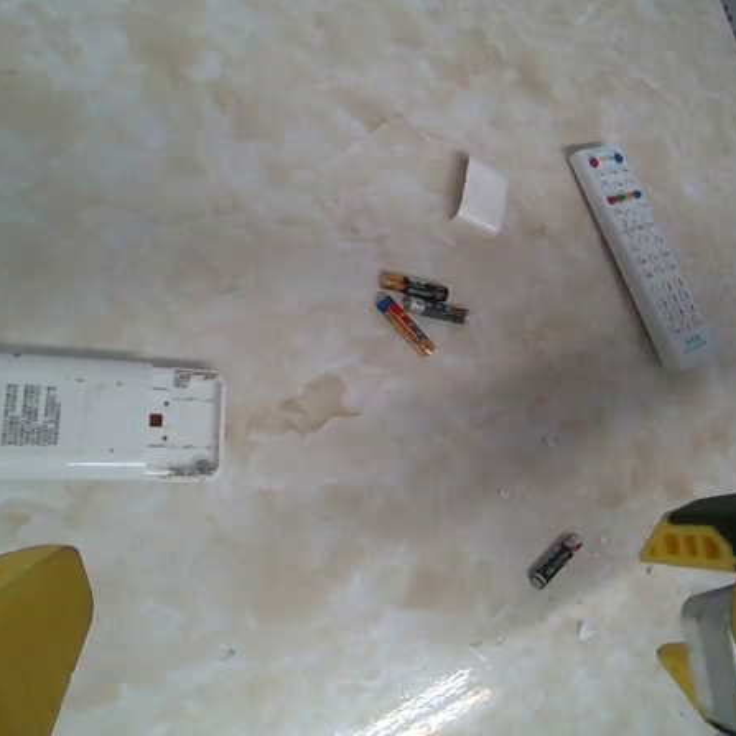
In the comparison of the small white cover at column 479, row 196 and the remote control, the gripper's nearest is the small white cover.
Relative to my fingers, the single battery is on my right.
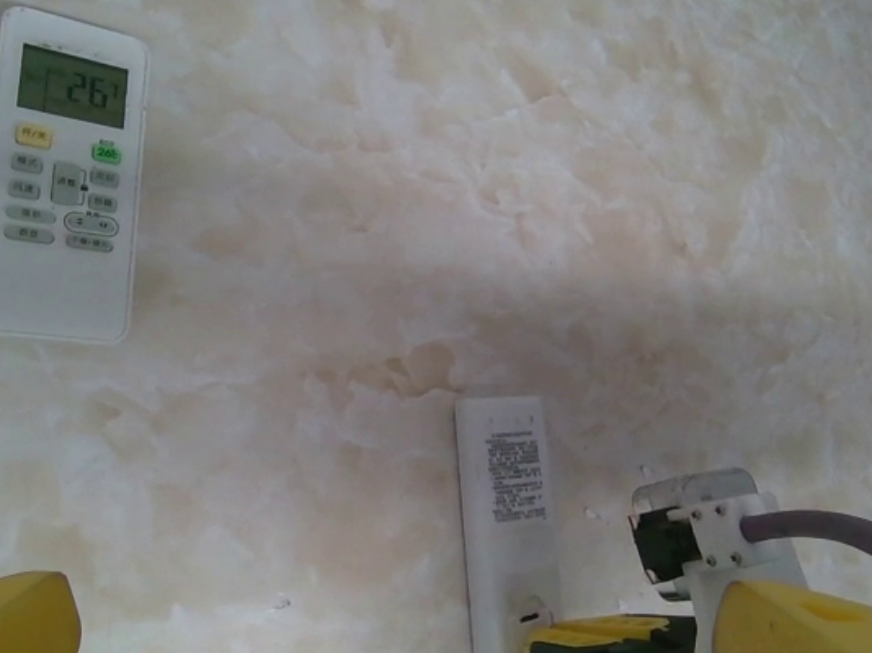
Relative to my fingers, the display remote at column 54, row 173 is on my left.
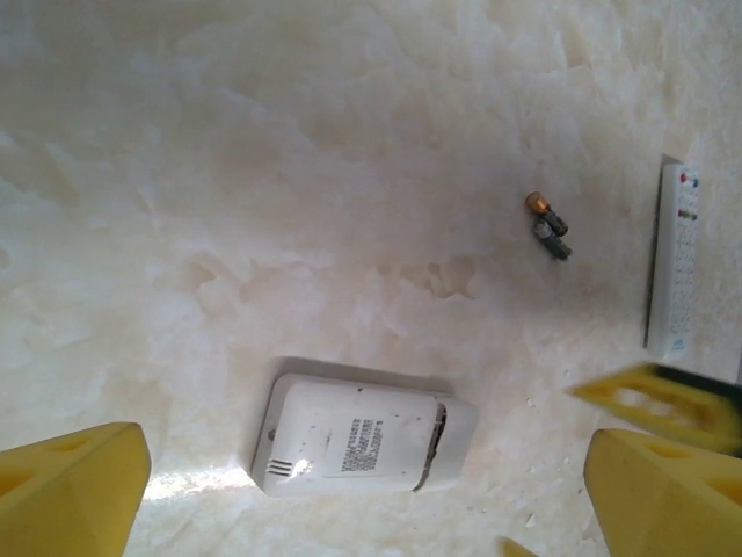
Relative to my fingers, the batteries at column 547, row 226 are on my right.
